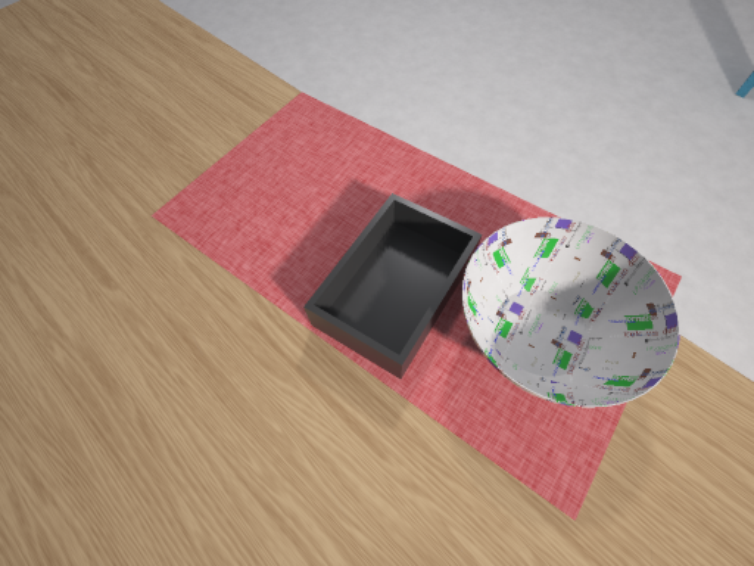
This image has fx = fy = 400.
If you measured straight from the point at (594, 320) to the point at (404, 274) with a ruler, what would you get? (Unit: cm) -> 23
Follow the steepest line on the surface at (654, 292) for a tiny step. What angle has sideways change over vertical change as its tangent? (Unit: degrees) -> 18
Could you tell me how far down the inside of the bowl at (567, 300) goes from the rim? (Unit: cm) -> 8
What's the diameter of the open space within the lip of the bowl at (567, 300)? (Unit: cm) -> 21
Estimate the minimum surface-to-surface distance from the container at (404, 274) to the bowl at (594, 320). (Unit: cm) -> 2
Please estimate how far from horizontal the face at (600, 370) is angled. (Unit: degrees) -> 51
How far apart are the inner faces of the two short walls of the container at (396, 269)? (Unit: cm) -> 17
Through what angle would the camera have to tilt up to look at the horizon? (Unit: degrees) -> 61
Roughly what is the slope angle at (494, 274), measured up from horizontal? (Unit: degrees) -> 54
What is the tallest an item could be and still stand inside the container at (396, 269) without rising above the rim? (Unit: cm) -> 5
